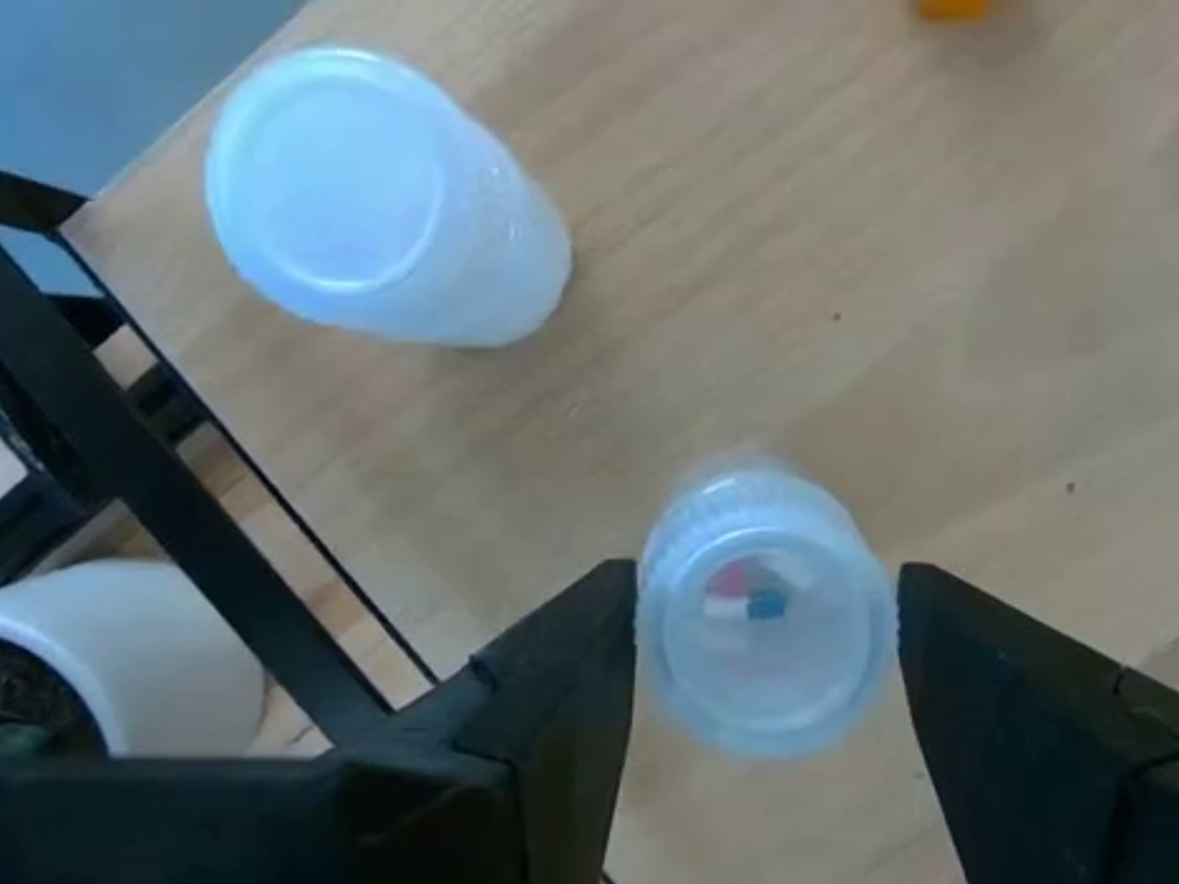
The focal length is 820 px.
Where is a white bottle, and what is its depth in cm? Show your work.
Pixel: (379, 202)
Opposite edges: (359, 330), (421, 73)
Size in pixels = sqrt((421 - 359)^2 + (330 - 73)^2) = 264 px
True size: about 3.2 cm
Depth = focal length * true size / size in pixels = 820 * 3.2 / 264 = 9.9 cm
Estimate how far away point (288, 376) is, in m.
0.156
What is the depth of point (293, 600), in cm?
12.5
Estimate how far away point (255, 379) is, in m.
0.156
